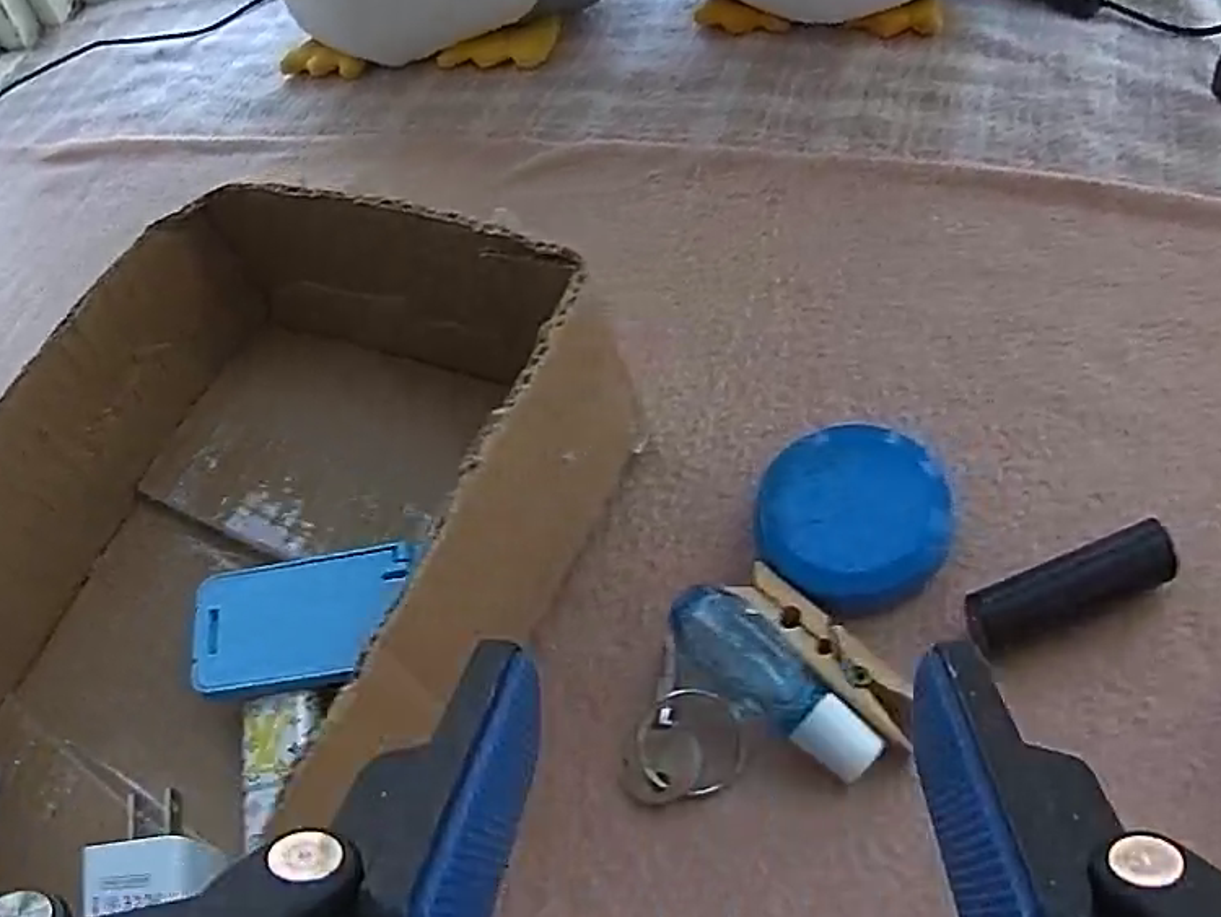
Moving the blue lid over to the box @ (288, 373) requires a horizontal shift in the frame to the left.
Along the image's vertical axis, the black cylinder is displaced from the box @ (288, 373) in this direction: down.
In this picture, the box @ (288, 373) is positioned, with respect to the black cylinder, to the left.
